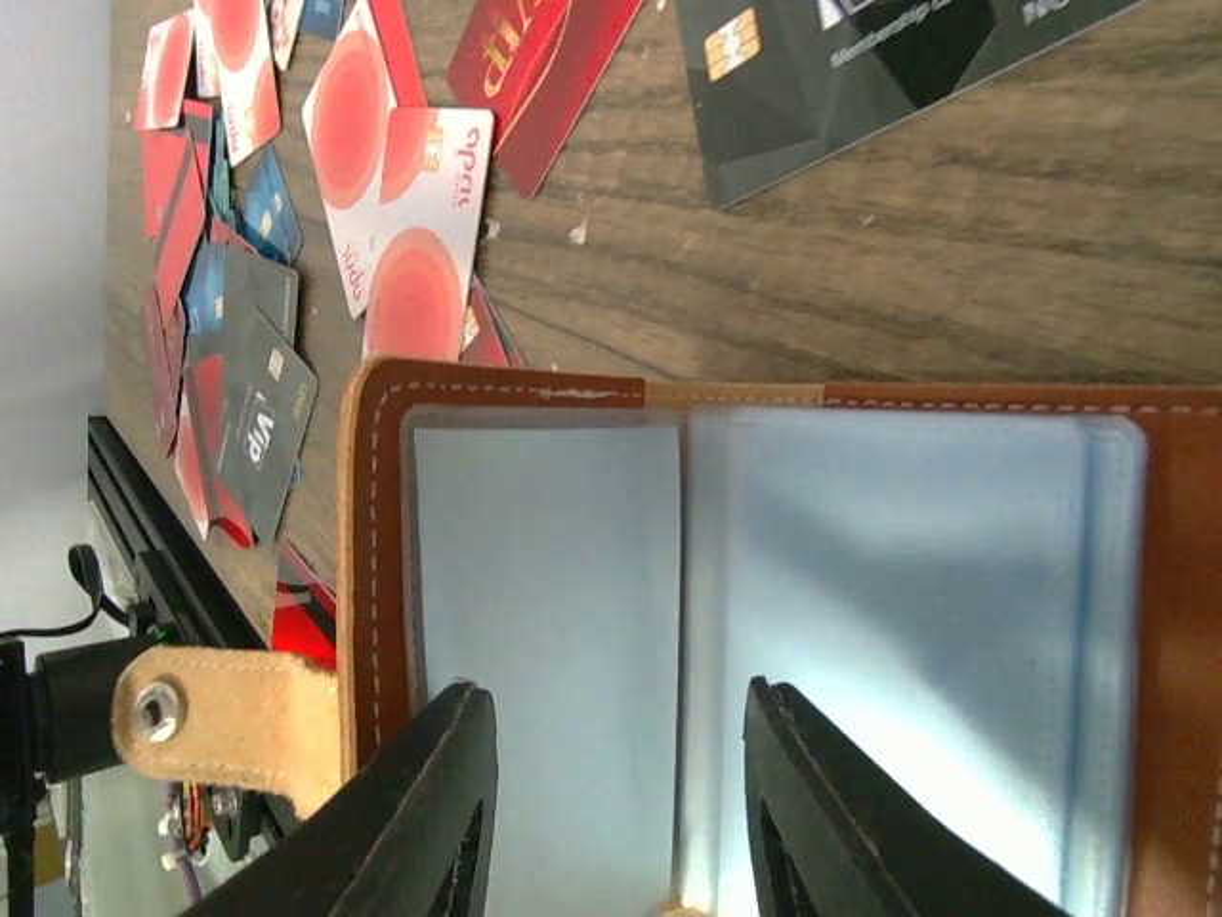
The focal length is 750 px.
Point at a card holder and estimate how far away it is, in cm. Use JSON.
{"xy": [974, 539], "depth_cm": 8.9}
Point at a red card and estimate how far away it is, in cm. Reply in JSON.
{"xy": [531, 58], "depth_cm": 17.3}
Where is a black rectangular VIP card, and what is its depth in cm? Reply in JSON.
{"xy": [270, 381], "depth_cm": 28.9}
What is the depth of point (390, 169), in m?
0.22
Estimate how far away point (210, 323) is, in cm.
32.9
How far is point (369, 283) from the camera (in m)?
0.23
